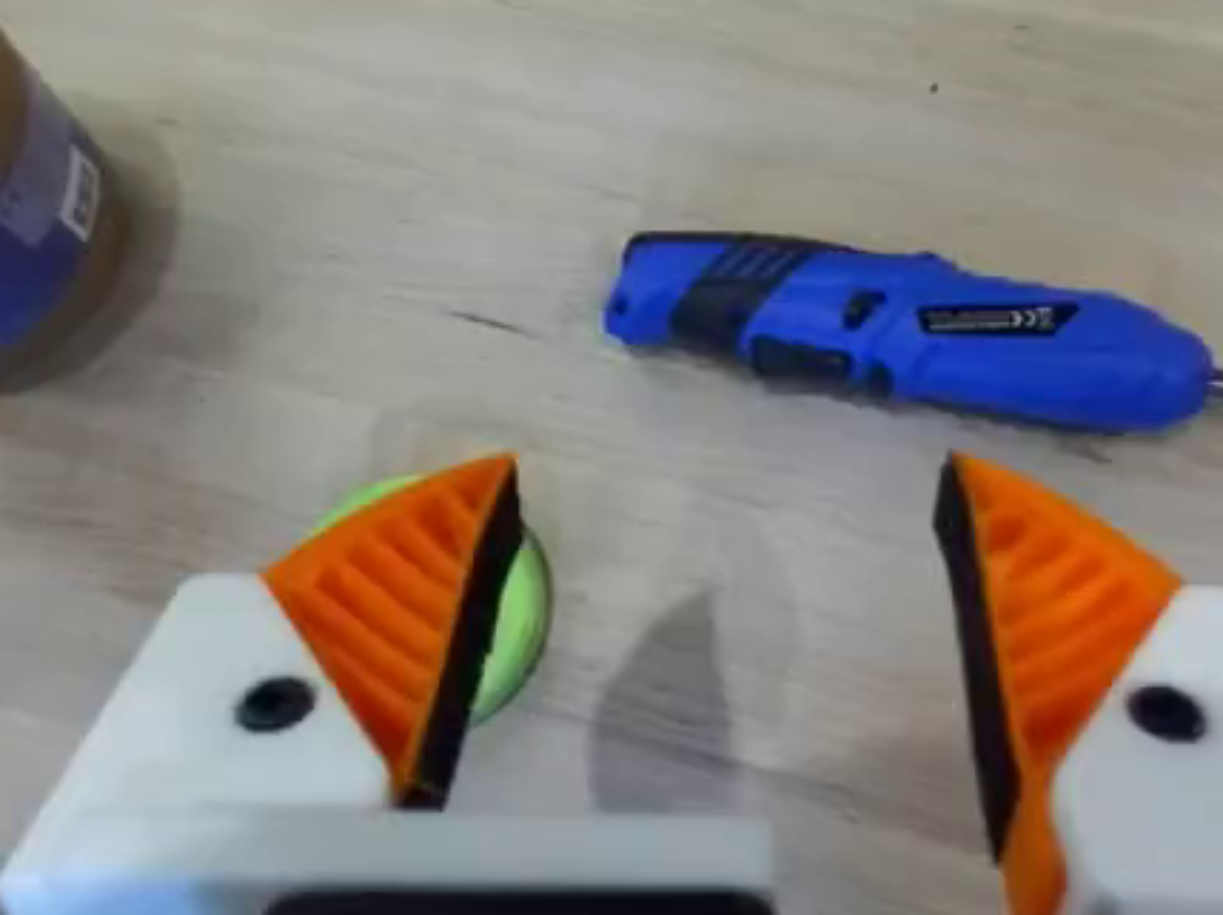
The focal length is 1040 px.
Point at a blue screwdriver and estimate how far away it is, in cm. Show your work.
Pixel: (907, 320)
Edges: (927, 402), (948, 262)
Size in pixels = √((948 - 927)² + (402 - 262)²) = 142 px
True size ≈ 5.0 cm
Distance from the camera = focal length × true size / size in pixels = 1040 × 5.0 / 142 = 36.6 cm
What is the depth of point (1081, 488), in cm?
36.9
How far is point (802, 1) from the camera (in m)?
0.45
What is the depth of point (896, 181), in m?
0.41
